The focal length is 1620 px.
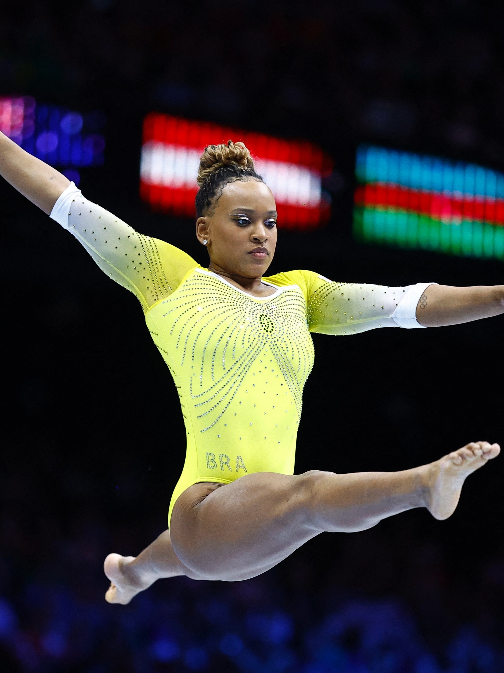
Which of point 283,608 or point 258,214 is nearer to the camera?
point 258,214

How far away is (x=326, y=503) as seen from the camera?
4.14m

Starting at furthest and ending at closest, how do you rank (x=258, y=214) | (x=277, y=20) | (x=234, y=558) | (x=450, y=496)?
(x=277, y=20) → (x=258, y=214) → (x=234, y=558) → (x=450, y=496)

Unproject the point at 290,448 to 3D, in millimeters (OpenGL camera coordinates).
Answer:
(133, -385, -5549)

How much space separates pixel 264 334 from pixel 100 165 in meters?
3.75

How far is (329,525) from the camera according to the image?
165 inches

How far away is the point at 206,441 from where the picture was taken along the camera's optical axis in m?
5.35

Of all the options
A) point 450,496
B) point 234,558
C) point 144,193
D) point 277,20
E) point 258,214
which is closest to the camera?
point 450,496

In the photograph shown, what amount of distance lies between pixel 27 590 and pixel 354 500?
5.79 metres

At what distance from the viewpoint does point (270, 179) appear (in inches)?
384

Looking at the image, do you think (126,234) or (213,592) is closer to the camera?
(126,234)

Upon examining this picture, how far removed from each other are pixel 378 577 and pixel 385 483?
281 inches

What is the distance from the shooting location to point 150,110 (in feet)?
30.0

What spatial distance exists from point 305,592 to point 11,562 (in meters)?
2.13

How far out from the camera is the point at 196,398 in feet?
17.8

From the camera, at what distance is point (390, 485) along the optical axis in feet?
12.9

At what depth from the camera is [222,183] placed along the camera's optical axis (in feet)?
19.1

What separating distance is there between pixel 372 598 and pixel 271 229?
5.55m

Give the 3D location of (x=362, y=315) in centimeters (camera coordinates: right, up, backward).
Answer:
(41, 8, -594)

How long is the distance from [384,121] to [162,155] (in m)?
2.26

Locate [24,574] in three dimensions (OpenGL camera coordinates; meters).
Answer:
(-1.34, -1.40, -9.56)

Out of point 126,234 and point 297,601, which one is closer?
point 126,234

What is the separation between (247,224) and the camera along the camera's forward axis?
18.6 feet
